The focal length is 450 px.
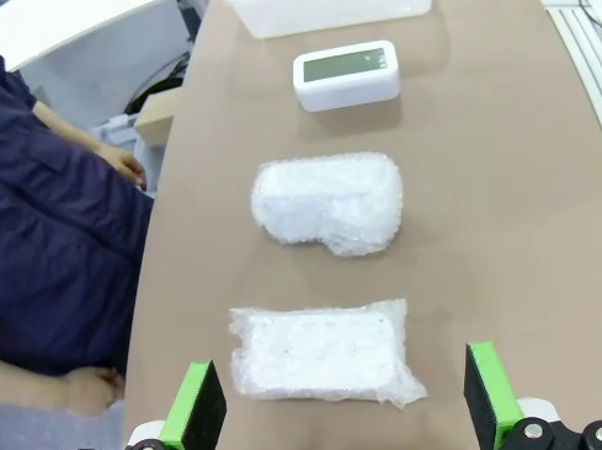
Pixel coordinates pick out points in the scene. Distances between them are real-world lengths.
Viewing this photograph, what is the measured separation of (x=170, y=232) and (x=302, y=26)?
376 millimetres

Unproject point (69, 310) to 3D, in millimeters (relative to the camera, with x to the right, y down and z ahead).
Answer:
(-330, 118, 569)

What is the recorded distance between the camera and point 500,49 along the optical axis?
0.565 meters

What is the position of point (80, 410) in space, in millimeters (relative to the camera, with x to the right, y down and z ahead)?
(-364, 295, 624)

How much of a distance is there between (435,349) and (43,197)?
19.80 inches

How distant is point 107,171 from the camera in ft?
2.095

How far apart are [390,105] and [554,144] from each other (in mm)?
218

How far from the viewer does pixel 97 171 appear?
2.027 ft

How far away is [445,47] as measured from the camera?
591mm

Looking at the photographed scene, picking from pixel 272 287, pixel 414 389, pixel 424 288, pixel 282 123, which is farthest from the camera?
pixel 282 123

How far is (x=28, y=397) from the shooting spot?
21.41 inches

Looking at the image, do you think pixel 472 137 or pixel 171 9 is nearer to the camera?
pixel 472 137

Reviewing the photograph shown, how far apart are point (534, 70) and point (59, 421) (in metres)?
1.958

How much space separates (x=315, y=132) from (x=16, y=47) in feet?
3.443

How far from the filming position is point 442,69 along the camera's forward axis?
57.3 centimetres

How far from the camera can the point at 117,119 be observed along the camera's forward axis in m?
1.953

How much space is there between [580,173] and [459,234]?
0.564 feet

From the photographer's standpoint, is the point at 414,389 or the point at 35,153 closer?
the point at 414,389

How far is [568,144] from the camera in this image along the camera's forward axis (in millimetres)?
474

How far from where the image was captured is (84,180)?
1.915ft

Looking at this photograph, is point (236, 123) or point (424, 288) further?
point (236, 123)

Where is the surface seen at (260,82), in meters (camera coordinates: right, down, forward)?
(-0.063, -0.213, 0.648)

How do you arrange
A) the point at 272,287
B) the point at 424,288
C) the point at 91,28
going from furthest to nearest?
the point at 91,28 > the point at 272,287 > the point at 424,288
